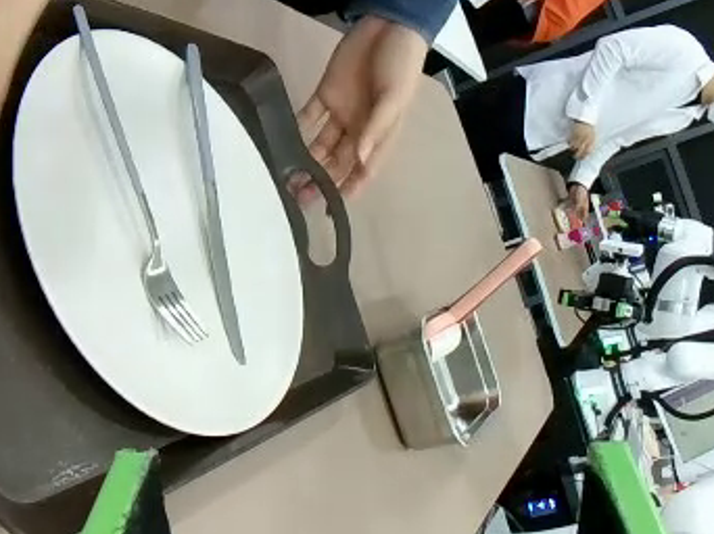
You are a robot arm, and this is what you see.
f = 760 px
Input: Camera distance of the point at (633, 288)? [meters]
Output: Approximately 1.279 m.
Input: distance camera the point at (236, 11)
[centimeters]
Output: Approximately 66.0 cm.
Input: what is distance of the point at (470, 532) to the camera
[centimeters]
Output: Approximately 75.7 cm.
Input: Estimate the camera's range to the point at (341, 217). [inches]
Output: Approximately 25.7 in.
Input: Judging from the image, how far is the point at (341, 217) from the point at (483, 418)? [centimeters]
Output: Approximately 26.4 cm.
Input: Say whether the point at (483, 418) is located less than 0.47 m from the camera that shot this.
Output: No.
